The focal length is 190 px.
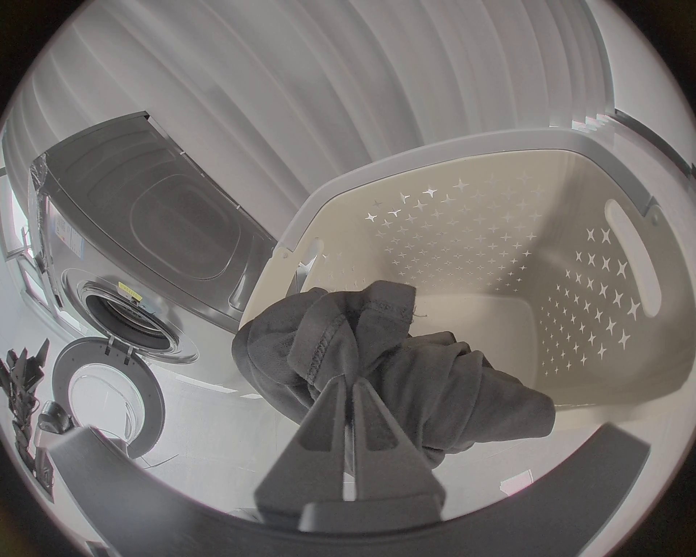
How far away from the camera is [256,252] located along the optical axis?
530 millimetres

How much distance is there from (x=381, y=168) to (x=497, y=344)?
391 millimetres

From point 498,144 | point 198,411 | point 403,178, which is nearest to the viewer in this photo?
point 498,144

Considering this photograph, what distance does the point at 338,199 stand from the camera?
10.63 inches

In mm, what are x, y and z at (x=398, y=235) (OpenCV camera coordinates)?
(84, -72, 309)

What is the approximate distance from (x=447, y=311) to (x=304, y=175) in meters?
0.559

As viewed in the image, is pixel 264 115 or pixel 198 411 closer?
pixel 264 115

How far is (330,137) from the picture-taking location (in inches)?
19.80

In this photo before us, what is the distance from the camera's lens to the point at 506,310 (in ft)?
1.075

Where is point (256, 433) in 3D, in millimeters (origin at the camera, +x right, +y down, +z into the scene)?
(-302, 510, 465)

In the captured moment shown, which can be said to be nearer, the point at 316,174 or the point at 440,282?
the point at 440,282

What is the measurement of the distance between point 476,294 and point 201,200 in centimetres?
72.3

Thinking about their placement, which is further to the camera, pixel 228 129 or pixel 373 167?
pixel 228 129

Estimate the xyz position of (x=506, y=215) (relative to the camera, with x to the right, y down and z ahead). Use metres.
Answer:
(0.215, -0.084, 0.202)

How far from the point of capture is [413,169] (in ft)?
0.680

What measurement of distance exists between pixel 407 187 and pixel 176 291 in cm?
42.1

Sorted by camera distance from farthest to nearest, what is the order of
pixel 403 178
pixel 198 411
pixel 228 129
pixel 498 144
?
pixel 198 411 > pixel 228 129 > pixel 403 178 > pixel 498 144

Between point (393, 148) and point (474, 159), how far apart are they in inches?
18.35

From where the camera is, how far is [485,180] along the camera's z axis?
0.178 m

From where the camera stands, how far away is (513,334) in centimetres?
30.0

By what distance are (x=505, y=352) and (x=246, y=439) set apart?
0.795 meters

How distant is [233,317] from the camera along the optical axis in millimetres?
367

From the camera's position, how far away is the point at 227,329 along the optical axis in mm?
343
